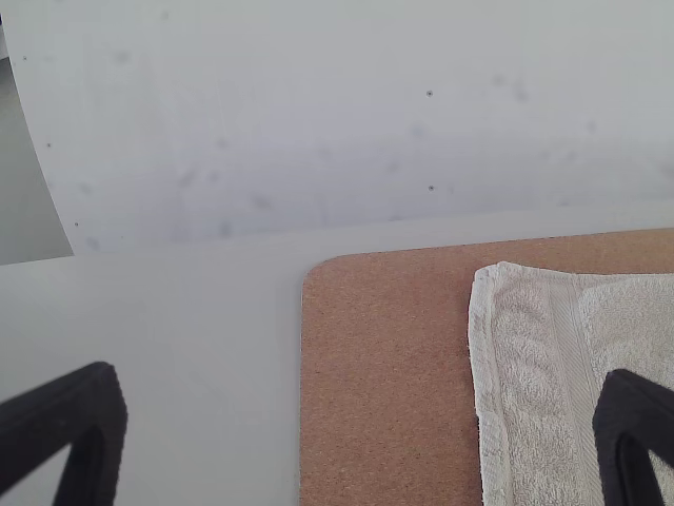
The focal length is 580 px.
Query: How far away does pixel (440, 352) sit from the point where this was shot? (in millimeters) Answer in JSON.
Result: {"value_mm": 406}
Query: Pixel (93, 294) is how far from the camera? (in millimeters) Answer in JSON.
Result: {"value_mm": 483}
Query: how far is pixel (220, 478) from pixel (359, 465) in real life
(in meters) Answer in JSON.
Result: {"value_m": 0.089}
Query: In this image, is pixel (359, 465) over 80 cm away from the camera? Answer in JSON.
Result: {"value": false}
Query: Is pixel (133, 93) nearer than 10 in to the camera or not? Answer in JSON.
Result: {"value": false}
